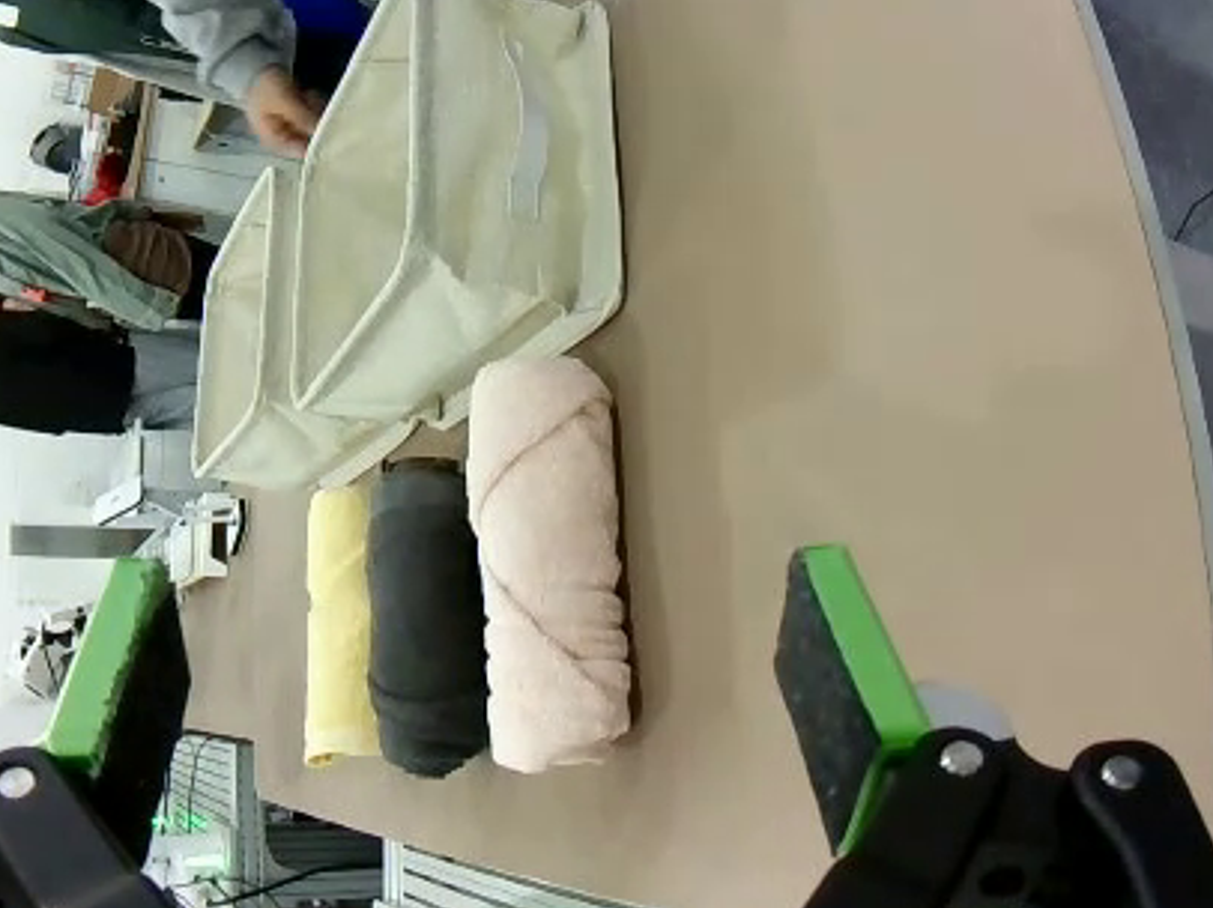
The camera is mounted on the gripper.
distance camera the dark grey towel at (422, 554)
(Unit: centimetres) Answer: 67.1 cm
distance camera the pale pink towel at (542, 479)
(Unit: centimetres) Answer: 54.1 cm
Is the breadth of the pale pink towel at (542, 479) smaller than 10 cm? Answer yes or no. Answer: Yes
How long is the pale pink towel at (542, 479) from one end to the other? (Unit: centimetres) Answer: 21.0 cm
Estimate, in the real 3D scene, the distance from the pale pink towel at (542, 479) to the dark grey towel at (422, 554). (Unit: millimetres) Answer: 163 mm
